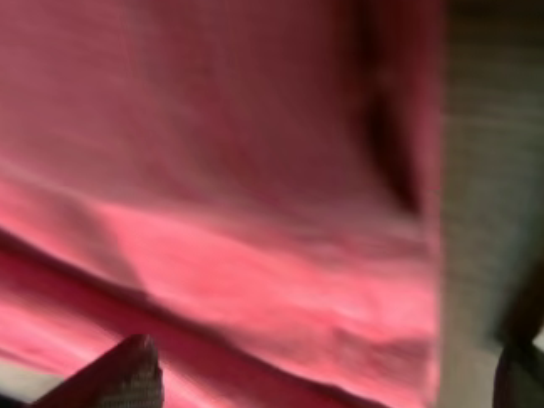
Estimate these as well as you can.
How far does point (133, 24) lie from the point of view of this shot (centimeters)?
6.7 cm.
In this picture, how far from the camera is point (392, 252) (centimeters)?
8.3 cm.
Could you estimate how far point (459, 254) is from the camera (centimeters)?
8.1 cm.
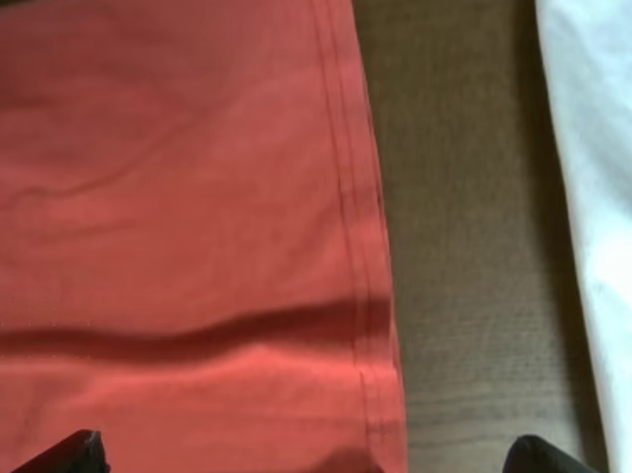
How far does point (417, 448) lie from the point of view of this shot (centimeters)?
22.7 cm.
In this picture, how far from the camera is point (398, 32) (centimeters)?
20.9 cm.
Could you estimate how far point (501, 384) is from the camera (centimeters)?
22.0 cm.
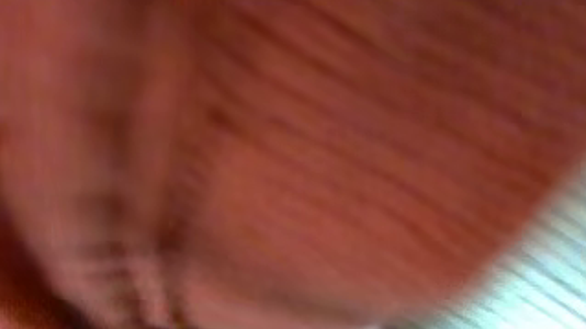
How far does point (230, 263) lie from the point of view of this shot (centimeters)?
8.5 cm.
In this picture, how far from the camera is point (118, 52) (centimeters)?
7.5 cm.
Could you estimate how far point (386, 37) is from the camera (centimeters)?
7.0 cm.
